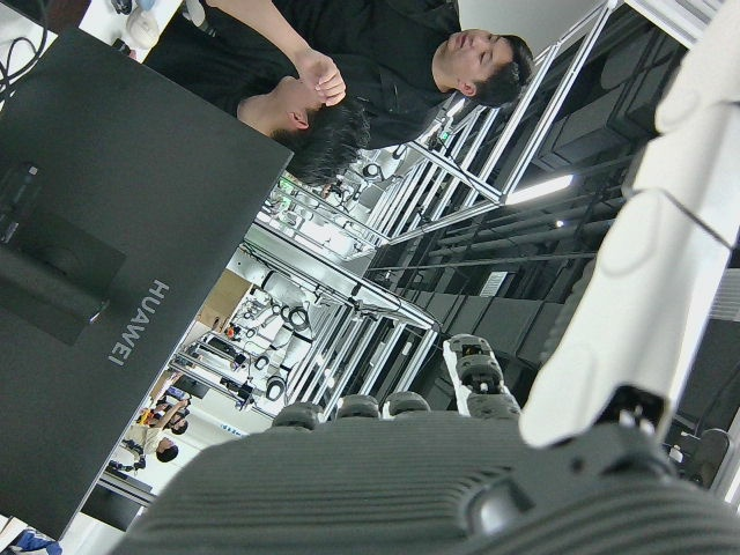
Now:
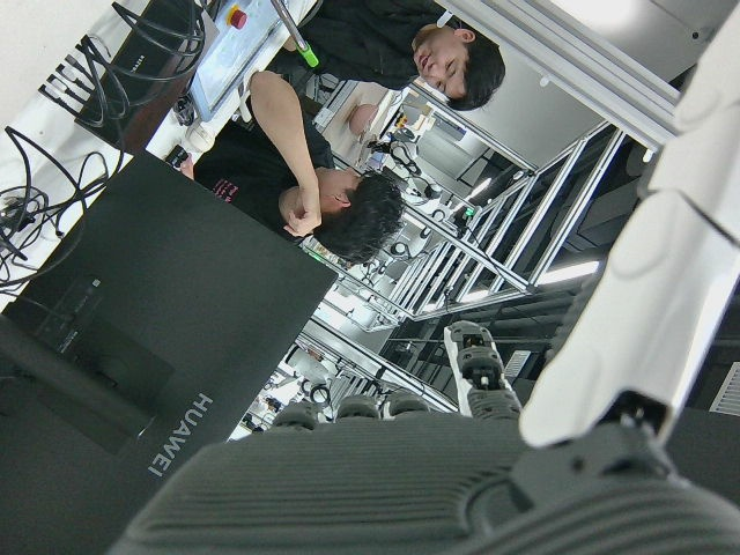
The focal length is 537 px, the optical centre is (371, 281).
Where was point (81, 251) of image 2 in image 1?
[13, 137]
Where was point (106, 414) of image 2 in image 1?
[54, 299]
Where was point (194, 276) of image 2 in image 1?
[139, 160]
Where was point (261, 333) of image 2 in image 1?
[215, 216]
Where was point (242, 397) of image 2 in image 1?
[199, 284]
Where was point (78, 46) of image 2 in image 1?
out of view
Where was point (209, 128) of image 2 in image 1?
[152, 20]
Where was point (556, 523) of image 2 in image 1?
on the gripper
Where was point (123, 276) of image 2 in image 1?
[62, 163]
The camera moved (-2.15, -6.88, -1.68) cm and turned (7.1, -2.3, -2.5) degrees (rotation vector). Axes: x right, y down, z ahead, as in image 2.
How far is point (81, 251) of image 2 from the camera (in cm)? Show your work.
In image 1: (13, 137)
Lens distortion: small
With the camera's turn undone = (13, 137) rotated by (-7.1, 2.3, 2.5) degrees = (57, 195)
Disparity in y = 195 - 251 = -56 px
Pixels from centre = 195 - 281 = -86 px
Depth = (focal length · move down - pixels from centre · move ahead) / disparity = (537 · (-6.88) - (-86) · (-1.68)) / (-56) = (-3694.56 - 144.48) / (-56) = -3839.04 / (-56) = 68.6 cm
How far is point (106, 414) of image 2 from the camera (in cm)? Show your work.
In image 1: (54, 299)
Lens distortion: small
With the camera's turn undone = (54, 299) rotated by (-7.1, 2.3, 2.5) degrees = (77, 352)
Disparity in y = 352 - 414 = -62 px
Pixels from centre = 352 - 281 = 71 px
Depth = (focal length · move down - pixels from centre · move ahead) / disparity = (537 · (-6.88) - 71 · (-1.68)) / (-62) = (-3694.56 - (-119.28)) / (-62) = -3575.28 / (-62) = 57.7 cm
